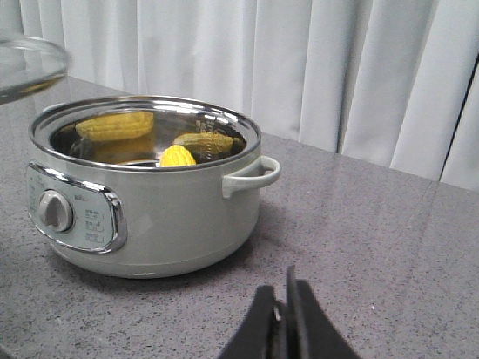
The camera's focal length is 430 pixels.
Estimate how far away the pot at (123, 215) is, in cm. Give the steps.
Real span ≈ 22.3 cm
Opposite edges: (27, 186), (263, 186)
Apparent span = 263 − 27 = 236 px
Depth = focal length × real span ÷ apparent span = 430 × 22.3 ÷ 236 = 40.6 cm
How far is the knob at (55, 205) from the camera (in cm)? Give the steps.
Real span ≈ 3.7 cm
Opposite edges: (55, 191), (55, 230)
Apparent span = 230 − 191 = 39 px
Depth = focal length × real span ÷ apparent span = 430 × 3.7 ÷ 39 = 40.8 cm
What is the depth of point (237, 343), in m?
0.084
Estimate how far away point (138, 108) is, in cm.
56.0
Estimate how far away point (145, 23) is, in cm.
95.3
